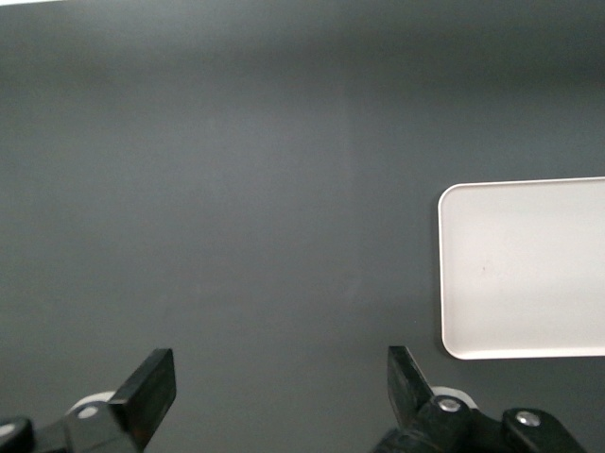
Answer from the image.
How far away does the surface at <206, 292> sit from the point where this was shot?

Approximately 57.2 cm.

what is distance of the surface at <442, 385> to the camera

Approximately 56.1 cm.

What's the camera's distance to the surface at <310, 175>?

Approximately 55.6 cm.

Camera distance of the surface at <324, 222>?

Approximately 55.9 cm.

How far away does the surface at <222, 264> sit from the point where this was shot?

Approximately 56.9 cm.

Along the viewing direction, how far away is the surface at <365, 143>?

Approximately 55.0 cm.

